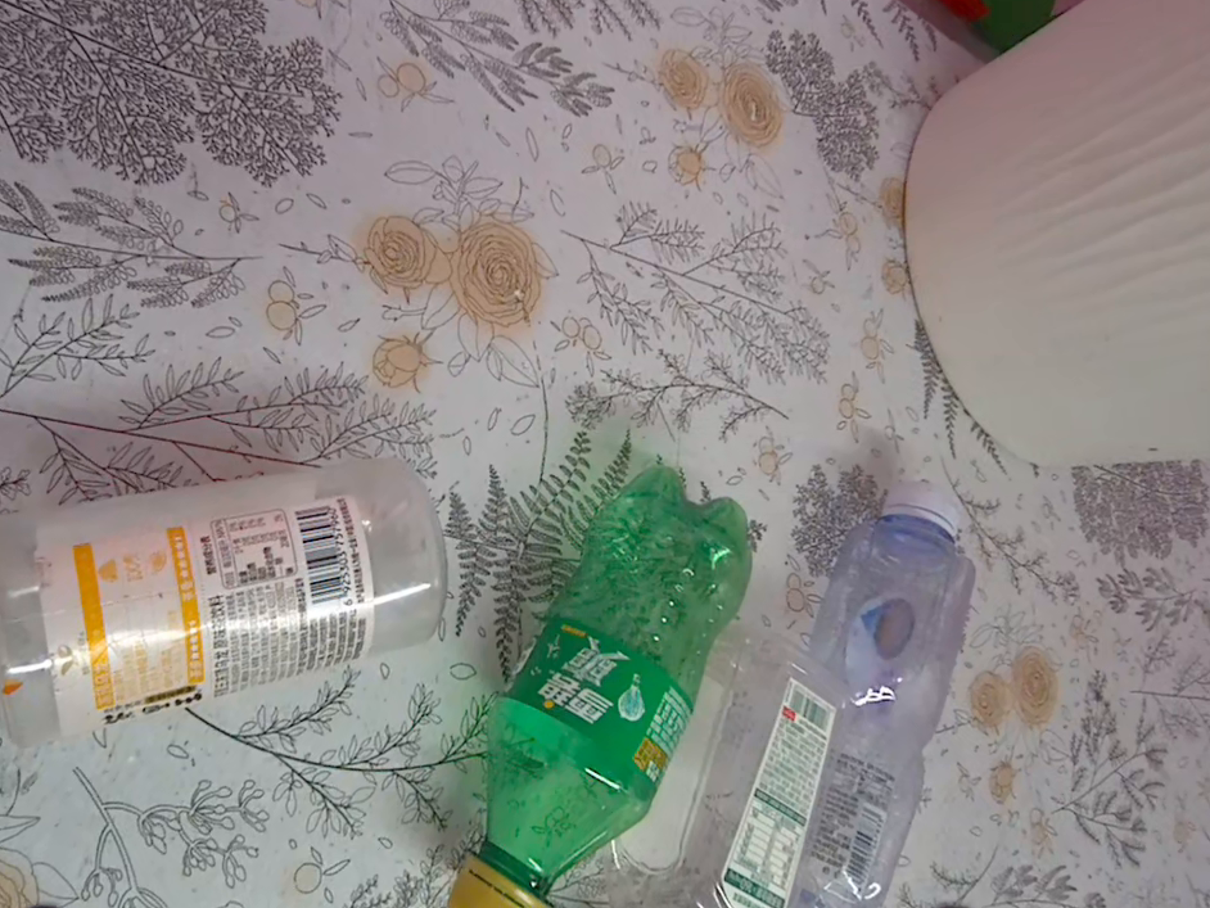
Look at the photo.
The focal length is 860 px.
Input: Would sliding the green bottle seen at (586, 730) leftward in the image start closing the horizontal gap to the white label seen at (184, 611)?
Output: Yes.
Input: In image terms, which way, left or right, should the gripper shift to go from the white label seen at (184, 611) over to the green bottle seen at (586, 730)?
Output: Right.
